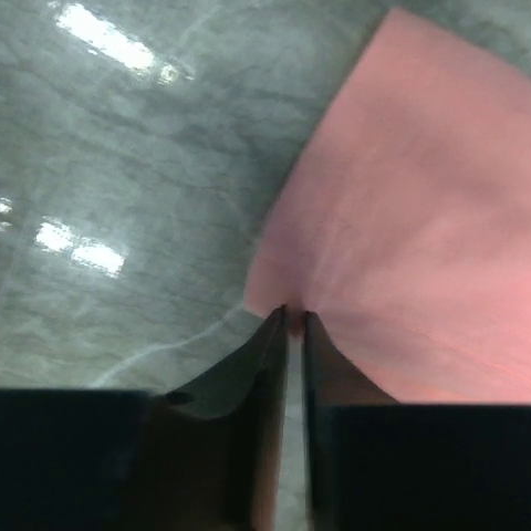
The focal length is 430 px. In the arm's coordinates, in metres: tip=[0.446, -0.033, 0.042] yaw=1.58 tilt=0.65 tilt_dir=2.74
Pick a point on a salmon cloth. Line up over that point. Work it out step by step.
Salmon cloth: pixel (470, 229)
Spot straight below the gripper: (280, 295)
Error right in the picture ≈ 0.074 m
Error up in the picture ≈ 0.025 m
Picture right, in the arm's axes = (cos(yaw), sin(yaw)) = (cos(1.58), sin(1.58)) = (-0.009, 1.000)
Picture up, in the arm's axes = (-sin(yaw), cos(yaw)) = (-1.000, -0.009)
Move = error right · picture right + error up · picture up = 0.074 · (-0.009, 1.000) + 0.025 · (-1.000, -0.009) = (-0.026, 0.074) m
New position = tip + move = (0.446, -0.033) + (-0.026, 0.074) = (0.420, 0.041) m
Distance to move = √((-0.026)² + 0.074²) = 0.078 m
Lined up already (within 0.02 m)? 0.078 ≥ 0.02, so no
